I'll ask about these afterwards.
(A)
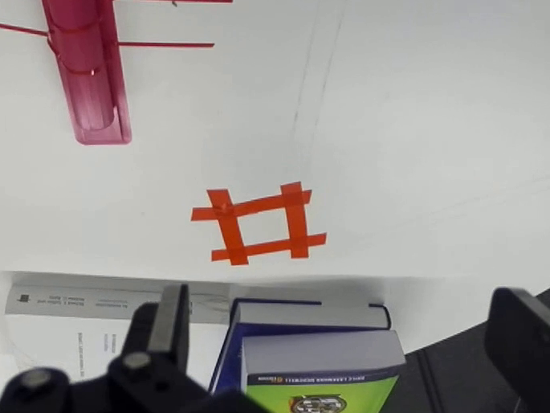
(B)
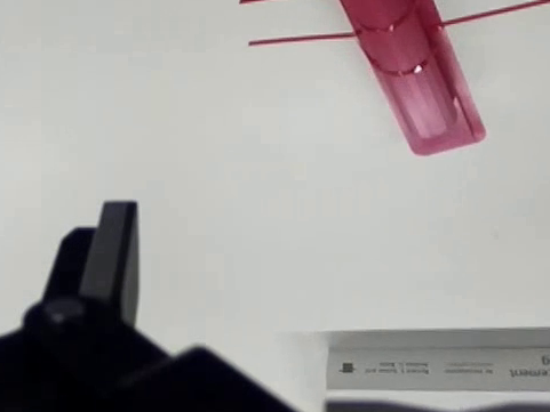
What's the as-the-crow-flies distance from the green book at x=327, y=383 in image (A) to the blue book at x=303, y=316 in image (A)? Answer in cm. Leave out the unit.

7.9

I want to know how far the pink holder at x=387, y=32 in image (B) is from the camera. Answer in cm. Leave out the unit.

40.1

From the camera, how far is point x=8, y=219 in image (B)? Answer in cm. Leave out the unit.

58.0

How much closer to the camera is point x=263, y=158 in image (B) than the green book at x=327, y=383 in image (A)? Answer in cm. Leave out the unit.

10.6

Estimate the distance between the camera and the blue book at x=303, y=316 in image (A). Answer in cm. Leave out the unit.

62.6

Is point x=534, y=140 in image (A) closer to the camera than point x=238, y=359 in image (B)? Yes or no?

Yes.

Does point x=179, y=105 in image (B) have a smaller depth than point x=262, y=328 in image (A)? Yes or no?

Yes.

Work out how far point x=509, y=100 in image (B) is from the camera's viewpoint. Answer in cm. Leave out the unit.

45.9

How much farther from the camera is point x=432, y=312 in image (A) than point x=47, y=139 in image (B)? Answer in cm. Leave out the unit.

16.7

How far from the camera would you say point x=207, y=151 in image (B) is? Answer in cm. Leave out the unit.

50.9

